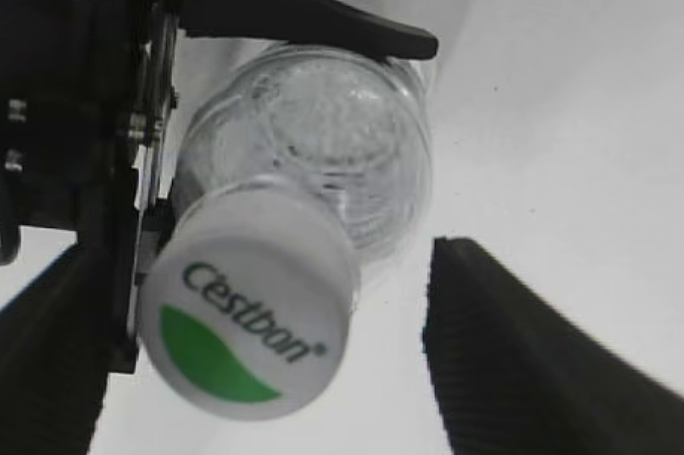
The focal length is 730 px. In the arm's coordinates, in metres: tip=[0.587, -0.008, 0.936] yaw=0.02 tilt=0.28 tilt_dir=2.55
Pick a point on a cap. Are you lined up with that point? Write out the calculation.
Cap: pixel (247, 324)
Spot straight below the gripper: (270, 296)
Gap right in the picture ≈ 0.001 m
Gap up in the picture ≈ 0.008 m (as if seen from straight overhead; perspective puts the point's pixel below the landing spot)
Picture right, in the arm's axes = (cos(yaw), sin(yaw)) = (cos(0.02), sin(0.02)) = (1.000, 0.020)
Picture up, in the arm's axes = (-sin(yaw), cos(yaw)) = (-0.020, 1.000)
Move = gap right * picture right + gap up * picture up = 0.001 * (1.000, 0.020) + 0.008 * (-0.020, 1.000) = (0.001, 0.008) m
Goal = tip + move = (0.587, -0.008) + (0.001, 0.008) = (0.588, 0.000) m
Length of the move = sqrt(0.001^2 + 0.008^2) = 0.008 m
Lined up (within 0.02 m)? 0.008 < 0.02, so yes
